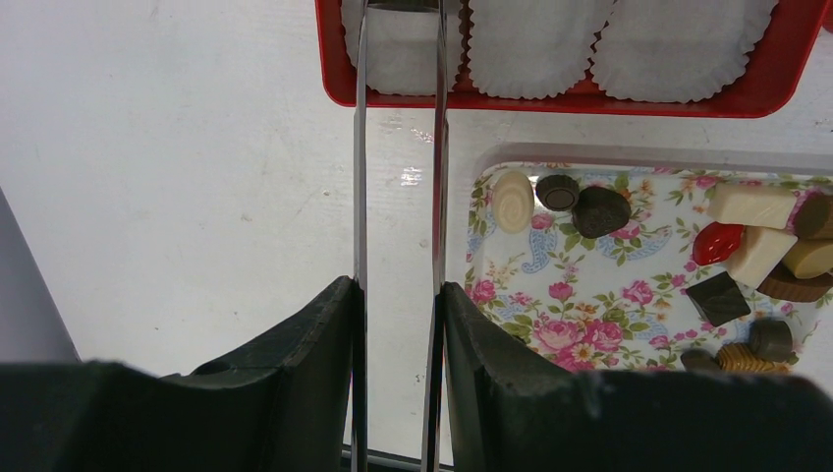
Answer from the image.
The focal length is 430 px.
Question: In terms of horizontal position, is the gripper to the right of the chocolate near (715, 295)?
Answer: No.

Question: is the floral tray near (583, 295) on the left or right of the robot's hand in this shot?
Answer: right

